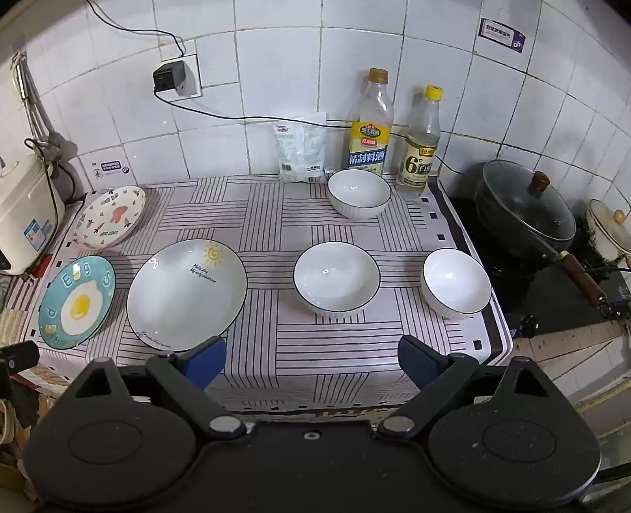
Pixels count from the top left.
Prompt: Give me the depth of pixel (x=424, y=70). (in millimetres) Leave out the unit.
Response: 447

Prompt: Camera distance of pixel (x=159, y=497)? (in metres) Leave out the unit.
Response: 0.033

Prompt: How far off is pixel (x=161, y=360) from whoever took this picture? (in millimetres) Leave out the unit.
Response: 86

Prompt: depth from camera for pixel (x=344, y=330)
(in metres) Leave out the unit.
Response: 0.417

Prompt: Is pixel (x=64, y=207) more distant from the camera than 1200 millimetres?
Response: Nope.

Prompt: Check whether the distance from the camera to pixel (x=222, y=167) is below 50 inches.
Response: Yep.

